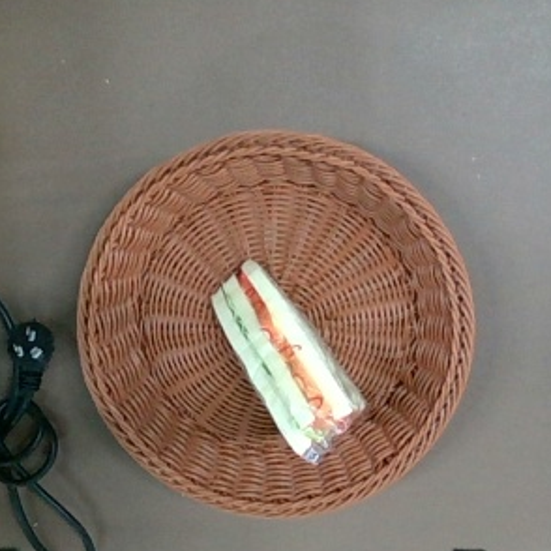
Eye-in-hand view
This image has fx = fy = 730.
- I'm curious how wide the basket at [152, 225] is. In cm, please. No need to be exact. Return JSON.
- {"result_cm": 29}
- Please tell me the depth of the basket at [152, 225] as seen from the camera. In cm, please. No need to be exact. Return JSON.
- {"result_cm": 54}
